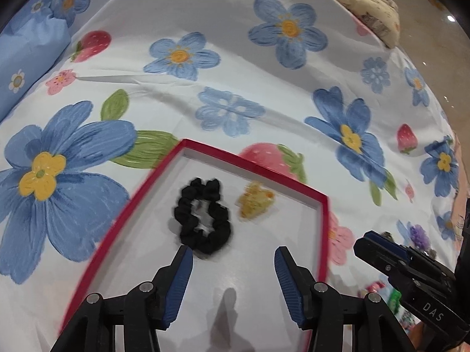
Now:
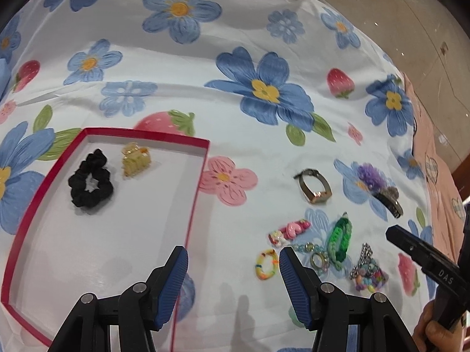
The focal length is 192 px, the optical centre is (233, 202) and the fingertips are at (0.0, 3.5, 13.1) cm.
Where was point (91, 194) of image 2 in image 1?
[209, 238]
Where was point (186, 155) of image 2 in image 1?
[301, 204]
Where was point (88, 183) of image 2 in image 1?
[203, 221]
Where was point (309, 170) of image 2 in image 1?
[386, 232]
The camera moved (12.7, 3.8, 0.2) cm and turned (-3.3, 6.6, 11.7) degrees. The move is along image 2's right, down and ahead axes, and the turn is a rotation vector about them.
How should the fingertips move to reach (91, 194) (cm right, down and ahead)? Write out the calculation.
Match in image 1: (209, 238)
Lens distortion: too large to triangulate
Estimated depth ≈ 17.9 cm
Right of the camera ≈ -16.5 cm
Down from the camera ≈ -0.9 cm
From the fingertips = (right, down, depth) - fingertips = (-16.5, -0.9, 17.9) - (0.0, 3.5, 13.1) = (-16.5, -4.4, 4.8) cm
Is that point where the fingertips would close? no
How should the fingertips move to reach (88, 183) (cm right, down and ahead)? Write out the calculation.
Match in image 1: (203, 221)
Lens distortion: too large to triangulate
Estimated depth ≈ 18.9 cm
Right of the camera ≈ -18.0 cm
Down from the camera ≈ -2.3 cm
From the fingertips = (right, down, depth) - fingertips = (-18.0, -2.3, 18.9) - (0.0, 3.5, 13.1) = (-18.0, -5.8, 5.8) cm
Is that point where the fingertips would close? no
